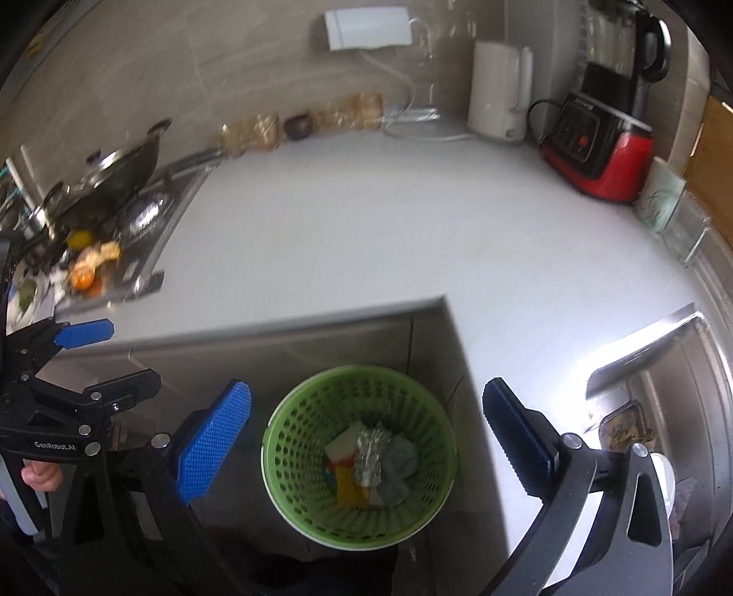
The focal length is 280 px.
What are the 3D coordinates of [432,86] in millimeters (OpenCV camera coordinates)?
(175, -560, 565)

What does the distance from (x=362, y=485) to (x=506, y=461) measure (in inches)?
14.32

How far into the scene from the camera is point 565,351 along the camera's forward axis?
0.746 ft

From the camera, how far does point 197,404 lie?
0.517 metres

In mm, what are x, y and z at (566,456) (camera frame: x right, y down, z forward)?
(58, 44, 56)

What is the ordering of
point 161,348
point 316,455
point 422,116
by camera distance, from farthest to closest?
point 422,116 → point 316,455 → point 161,348

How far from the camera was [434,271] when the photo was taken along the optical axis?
0.303 meters

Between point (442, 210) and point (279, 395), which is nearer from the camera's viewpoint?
point (442, 210)

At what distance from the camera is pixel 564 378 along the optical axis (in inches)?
8.33

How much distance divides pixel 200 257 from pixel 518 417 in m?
0.426

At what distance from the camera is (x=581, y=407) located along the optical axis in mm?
192

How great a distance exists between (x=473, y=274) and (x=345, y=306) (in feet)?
0.472

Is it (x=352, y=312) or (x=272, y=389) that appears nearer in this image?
(x=352, y=312)

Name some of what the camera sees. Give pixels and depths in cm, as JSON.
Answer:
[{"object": "green bin", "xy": [293, 413], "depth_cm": 40.9}]

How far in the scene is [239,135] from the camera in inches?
22.45

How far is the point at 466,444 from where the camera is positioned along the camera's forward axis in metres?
0.275

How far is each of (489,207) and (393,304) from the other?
0.735 feet

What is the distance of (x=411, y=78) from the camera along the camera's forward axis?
1.787 ft
